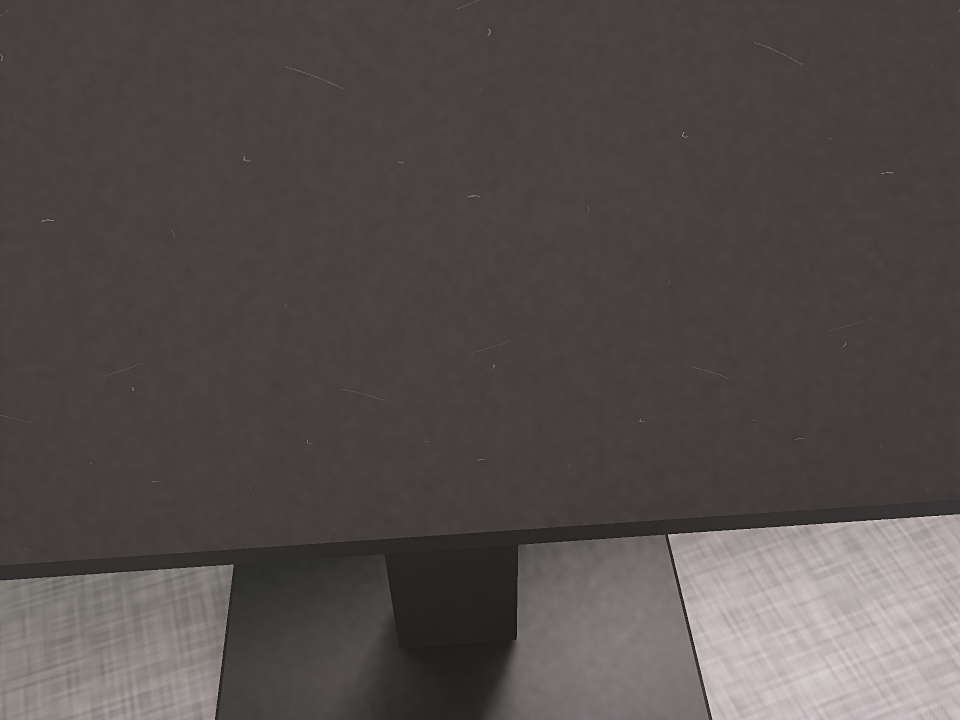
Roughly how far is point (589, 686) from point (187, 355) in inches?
9.80

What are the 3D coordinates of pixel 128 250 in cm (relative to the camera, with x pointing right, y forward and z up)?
(-9.7, 27.4, 3.0)

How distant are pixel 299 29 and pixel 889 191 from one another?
0.545 ft

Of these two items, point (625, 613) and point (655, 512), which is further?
point (625, 613)

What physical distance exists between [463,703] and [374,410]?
0.593ft

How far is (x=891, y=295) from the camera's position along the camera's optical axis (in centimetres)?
30.7

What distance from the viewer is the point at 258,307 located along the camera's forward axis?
0.958ft

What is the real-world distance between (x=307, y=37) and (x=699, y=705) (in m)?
0.338

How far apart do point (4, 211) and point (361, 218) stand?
0.094 m

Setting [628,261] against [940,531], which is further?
[940,531]

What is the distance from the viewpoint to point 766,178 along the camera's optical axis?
10.69 inches

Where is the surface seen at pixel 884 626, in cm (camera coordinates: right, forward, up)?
(19.4, 47.6, -12.8)

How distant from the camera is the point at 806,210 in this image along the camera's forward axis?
280 millimetres

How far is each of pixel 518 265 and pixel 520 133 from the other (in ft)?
0.146

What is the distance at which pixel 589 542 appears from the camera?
50.1cm

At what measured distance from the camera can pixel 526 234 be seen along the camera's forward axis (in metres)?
0.280

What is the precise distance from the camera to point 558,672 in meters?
0.452

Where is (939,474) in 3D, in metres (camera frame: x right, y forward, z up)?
(0.174, 0.376, -0.043)

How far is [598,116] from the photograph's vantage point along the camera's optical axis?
0.254 meters

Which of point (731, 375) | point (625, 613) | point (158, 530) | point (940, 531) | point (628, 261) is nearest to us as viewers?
point (628, 261)

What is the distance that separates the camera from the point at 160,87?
0.786 ft

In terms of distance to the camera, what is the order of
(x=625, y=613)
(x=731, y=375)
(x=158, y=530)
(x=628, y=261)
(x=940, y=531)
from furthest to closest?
(x=940, y=531), (x=625, y=613), (x=158, y=530), (x=731, y=375), (x=628, y=261)

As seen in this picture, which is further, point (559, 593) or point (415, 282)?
point (559, 593)
